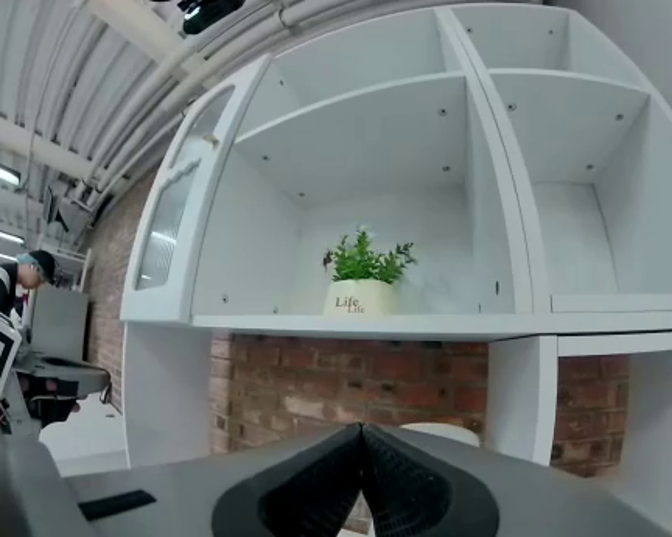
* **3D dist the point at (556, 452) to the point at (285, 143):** 0.762 metres
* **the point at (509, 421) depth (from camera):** 0.174 metres
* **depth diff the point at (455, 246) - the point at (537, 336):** 0.276 metres
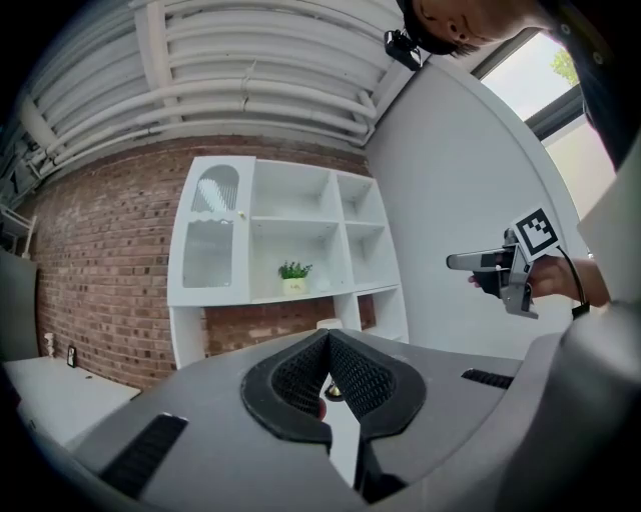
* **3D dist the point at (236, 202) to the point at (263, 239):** 0.270 metres
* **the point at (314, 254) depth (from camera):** 0.866 metres
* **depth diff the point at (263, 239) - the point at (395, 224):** -0.398 metres
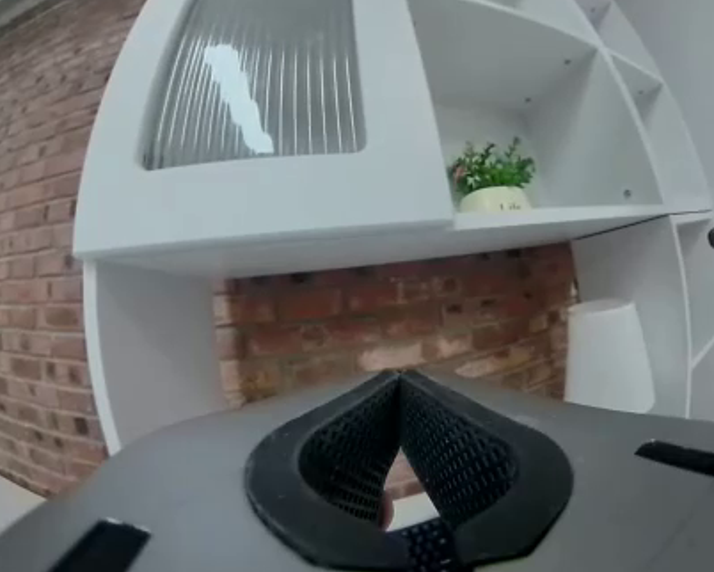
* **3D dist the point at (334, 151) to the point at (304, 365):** 0.397 metres
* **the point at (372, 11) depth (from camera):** 0.178 metres
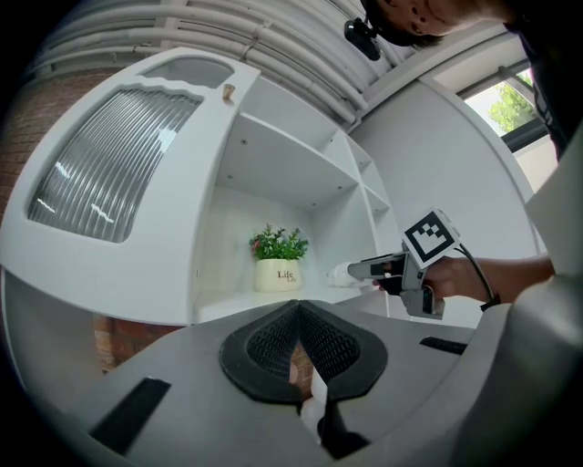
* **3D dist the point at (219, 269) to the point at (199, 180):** 0.271 metres
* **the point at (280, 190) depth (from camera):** 0.435 metres
